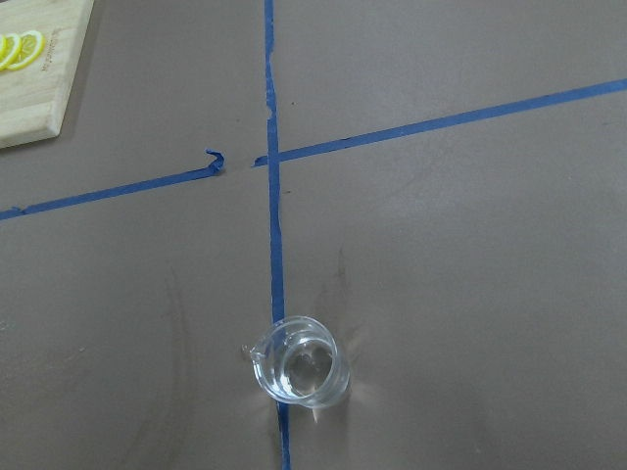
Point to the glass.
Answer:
(299, 361)

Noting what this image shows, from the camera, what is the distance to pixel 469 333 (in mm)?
304

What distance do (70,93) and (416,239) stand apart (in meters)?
0.422

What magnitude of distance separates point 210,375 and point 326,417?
0.092 m

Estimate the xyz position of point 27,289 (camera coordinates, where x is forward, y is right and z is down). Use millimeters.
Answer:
(407, -258, 50)

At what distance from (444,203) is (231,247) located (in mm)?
174

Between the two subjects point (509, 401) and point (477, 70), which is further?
point (477, 70)

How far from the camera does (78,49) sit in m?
0.531

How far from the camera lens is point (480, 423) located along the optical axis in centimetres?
28.0

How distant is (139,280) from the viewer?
0.383m

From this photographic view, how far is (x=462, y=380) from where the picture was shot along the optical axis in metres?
0.293

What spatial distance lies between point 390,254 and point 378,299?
0.118ft

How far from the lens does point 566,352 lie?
0.937 ft

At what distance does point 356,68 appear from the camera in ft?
1.398

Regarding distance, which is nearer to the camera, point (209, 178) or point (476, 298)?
point (476, 298)

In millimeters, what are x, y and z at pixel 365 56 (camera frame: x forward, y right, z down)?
(429, 49, -168)

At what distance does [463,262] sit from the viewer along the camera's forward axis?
0.324m

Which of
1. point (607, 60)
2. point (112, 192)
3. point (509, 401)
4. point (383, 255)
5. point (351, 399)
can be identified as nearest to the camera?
point (509, 401)
